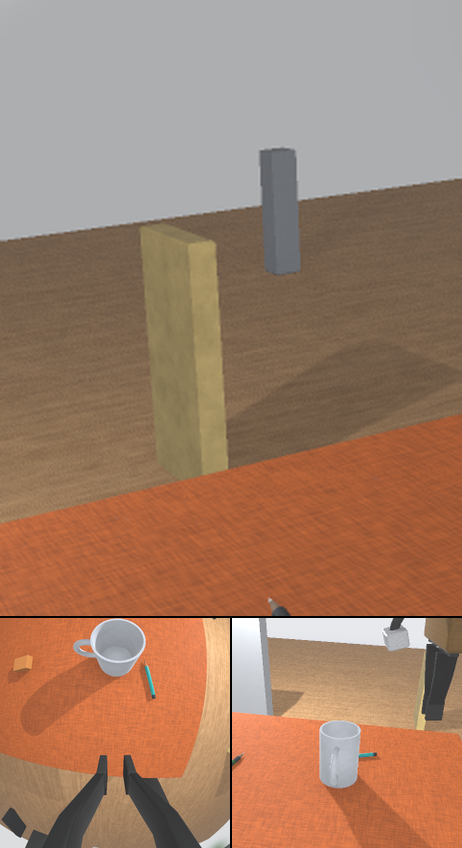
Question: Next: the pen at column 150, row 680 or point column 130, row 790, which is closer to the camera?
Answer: point column 130, row 790

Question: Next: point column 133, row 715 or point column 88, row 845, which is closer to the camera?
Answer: point column 133, row 715

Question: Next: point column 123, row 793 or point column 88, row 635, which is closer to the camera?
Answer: point column 88, row 635

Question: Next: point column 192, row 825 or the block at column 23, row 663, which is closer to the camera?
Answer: block at column 23, row 663

